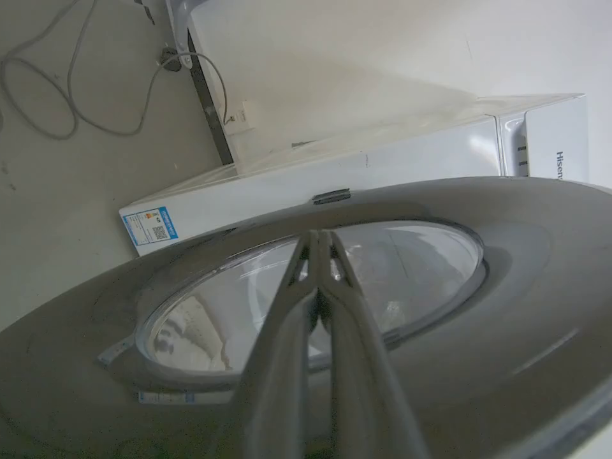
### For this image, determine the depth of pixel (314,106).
about 1041 millimetres

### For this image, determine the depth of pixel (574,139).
about 424 millimetres

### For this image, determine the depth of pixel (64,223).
about 588 millimetres

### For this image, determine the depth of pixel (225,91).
about 1099 millimetres

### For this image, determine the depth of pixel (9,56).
about 539 millimetres

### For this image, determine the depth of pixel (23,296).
about 507 millimetres

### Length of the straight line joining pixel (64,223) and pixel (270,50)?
about 786 millimetres

